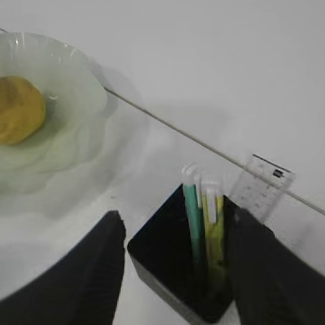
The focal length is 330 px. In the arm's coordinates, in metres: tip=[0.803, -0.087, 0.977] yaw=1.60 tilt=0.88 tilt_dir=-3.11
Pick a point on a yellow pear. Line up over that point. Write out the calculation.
Yellow pear: pixel (6, 106)
Where the gripper would land: (170, 270)
Error right in the picture ≈ -0.159 m
Error up in the picture ≈ 0.154 m
Picture right, in the arm's axes = (cos(yaw), sin(yaw)) = (cos(1.60), sin(1.60)) = (-0.029, 1.000)
Picture up, in the arm's axes = (-sin(yaw), cos(yaw)) = (-1.000, -0.029)
Move = error right × picture right + error up × picture up = -0.159 × (-0.029, 1.000) + 0.154 × (-1.000, -0.029) = (-0.149, -0.163) m
New position = tip + move = (0.803, -0.087) + (-0.149, -0.163) = (0.654, -0.250) m
Distance to move = √((-0.149)² + (-0.163)²) = 0.221 m
Lined up to begin with (within 0.02 m)? 0.221 ≥ 0.02, so no
